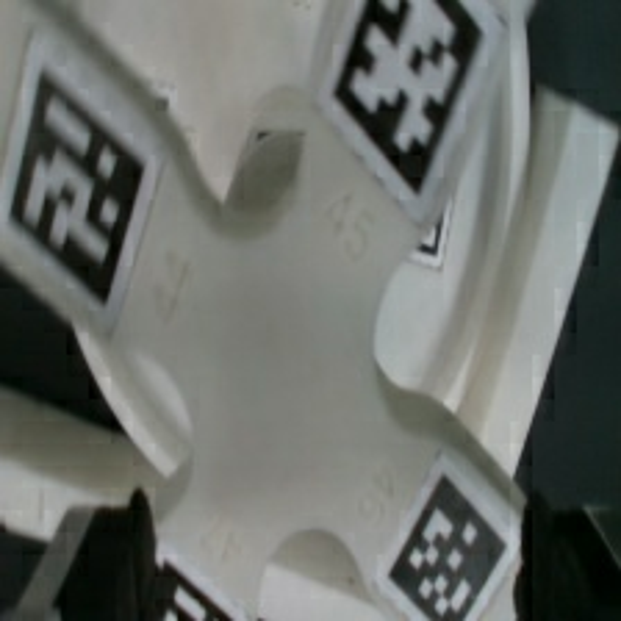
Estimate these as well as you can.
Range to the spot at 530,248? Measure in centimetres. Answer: approx. 18.6 centimetres
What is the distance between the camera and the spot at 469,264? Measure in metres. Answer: approx. 0.207 metres
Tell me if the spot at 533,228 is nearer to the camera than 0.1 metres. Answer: no
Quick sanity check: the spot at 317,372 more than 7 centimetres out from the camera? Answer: yes
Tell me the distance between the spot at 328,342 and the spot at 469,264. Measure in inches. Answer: approx. 5.3 inches
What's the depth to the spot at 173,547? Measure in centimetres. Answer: approx. 10.1 centimetres
